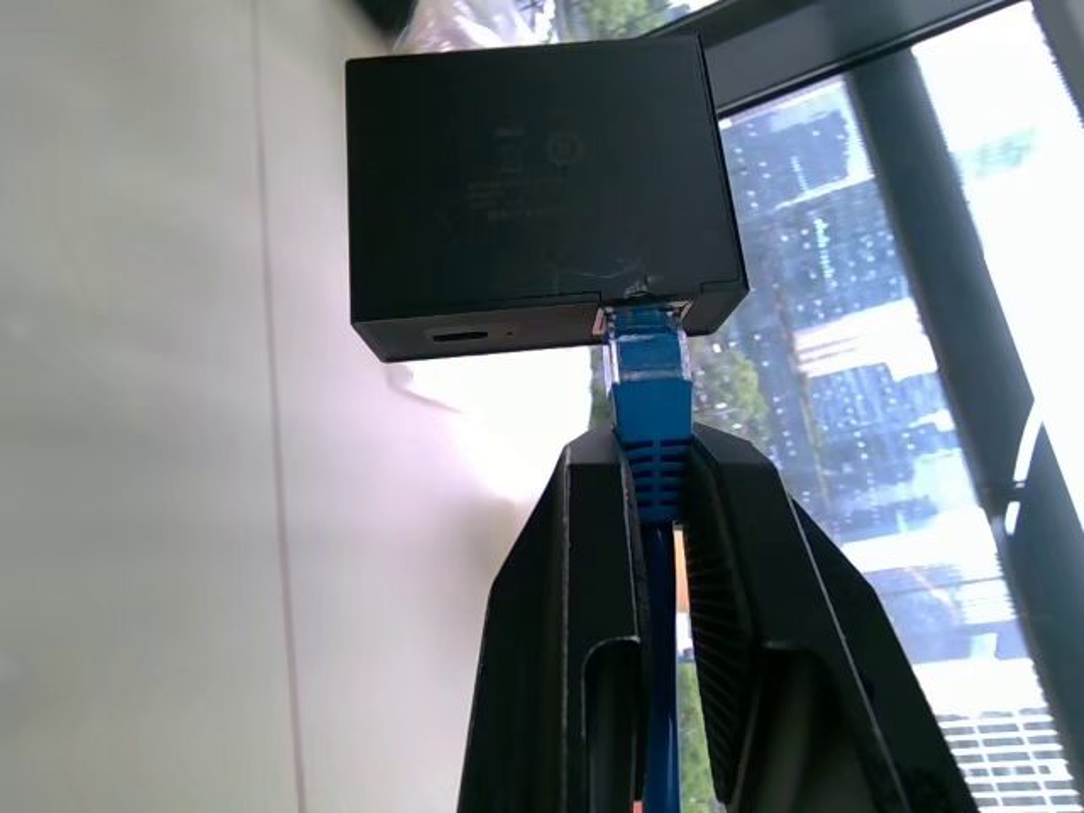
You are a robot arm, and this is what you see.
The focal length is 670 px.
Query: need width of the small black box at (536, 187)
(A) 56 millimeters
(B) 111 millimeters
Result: (A)
